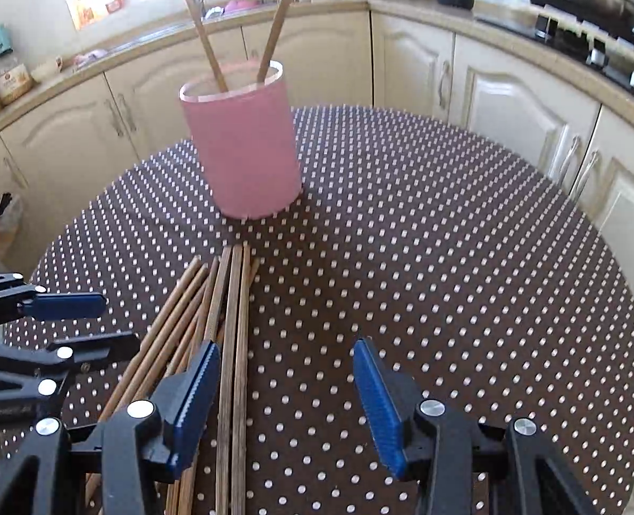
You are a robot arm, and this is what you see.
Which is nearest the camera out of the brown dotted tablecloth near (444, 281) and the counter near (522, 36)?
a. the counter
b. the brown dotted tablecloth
b. the brown dotted tablecloth
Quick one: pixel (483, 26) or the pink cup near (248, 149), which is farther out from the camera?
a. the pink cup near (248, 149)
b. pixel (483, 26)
b. pixel (483, 26)
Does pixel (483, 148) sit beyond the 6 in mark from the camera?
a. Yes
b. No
a. Yes
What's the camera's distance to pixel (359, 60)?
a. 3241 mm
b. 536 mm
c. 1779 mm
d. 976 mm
d. 976 mm
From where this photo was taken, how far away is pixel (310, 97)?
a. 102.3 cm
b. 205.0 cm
a. 102.3 cm
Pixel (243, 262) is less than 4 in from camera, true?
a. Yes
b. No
b. No
